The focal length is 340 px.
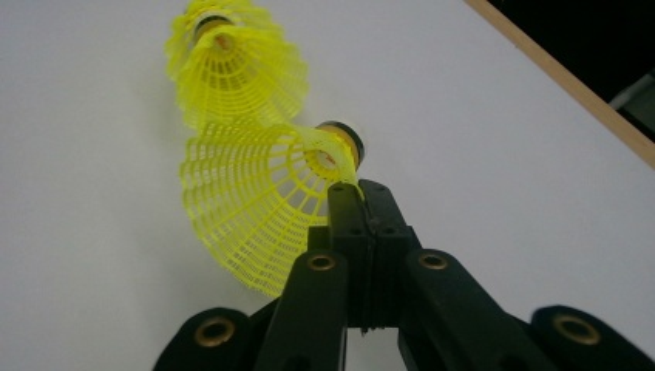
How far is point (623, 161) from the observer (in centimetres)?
28.7

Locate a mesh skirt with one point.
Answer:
(255, 209)

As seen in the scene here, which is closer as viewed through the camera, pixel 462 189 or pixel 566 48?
pixel 462 189

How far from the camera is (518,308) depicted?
0.18 m

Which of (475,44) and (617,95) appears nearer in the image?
(475,44)

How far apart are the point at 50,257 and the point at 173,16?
0.18 metres

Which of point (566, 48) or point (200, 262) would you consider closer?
point (200, 262)

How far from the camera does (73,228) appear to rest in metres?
0.14

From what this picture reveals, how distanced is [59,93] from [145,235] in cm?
9.6

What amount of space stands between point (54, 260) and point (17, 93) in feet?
0.31

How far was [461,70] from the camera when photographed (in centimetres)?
29.7

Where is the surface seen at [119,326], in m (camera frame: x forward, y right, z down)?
(0.125, -0.078, 0.053)

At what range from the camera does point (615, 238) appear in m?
0.23

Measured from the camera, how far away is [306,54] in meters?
0.25

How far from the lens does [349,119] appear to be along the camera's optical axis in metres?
0.22

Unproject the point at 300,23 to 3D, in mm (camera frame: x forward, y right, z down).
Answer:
(268, -21, -129)

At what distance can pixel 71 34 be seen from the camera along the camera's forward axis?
0.20 metres

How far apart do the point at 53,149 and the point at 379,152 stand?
0.559ft
